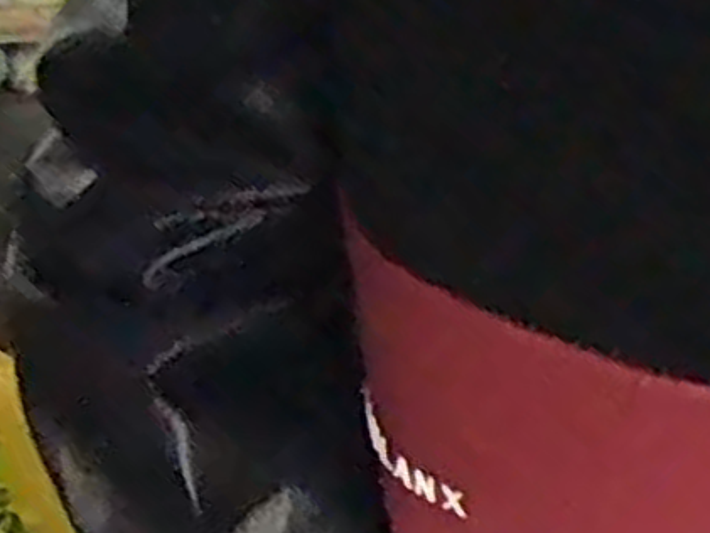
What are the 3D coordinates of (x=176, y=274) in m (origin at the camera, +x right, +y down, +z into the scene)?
(-0.043, 0.002, 0.294)

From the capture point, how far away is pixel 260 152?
271mm

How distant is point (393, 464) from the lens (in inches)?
10.65

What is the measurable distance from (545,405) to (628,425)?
15mm

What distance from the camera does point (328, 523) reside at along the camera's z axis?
0.302 m

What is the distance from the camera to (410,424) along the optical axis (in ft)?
0.854

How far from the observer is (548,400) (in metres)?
0.226

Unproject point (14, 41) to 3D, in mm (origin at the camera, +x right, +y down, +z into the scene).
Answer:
(-397, -263, 1431)

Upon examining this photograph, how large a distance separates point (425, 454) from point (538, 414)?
3.6 centimetres

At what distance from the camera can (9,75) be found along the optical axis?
1278 mm

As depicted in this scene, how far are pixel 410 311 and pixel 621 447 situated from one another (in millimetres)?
48

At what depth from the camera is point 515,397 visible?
23.1cm

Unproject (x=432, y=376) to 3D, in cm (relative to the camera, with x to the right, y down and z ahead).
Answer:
(1.5, 2.2, 24.9)

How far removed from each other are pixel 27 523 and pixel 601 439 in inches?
15.84

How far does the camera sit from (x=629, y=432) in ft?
0.721

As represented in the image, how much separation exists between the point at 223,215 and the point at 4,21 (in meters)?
1.257

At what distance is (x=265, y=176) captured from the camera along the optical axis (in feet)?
0.907
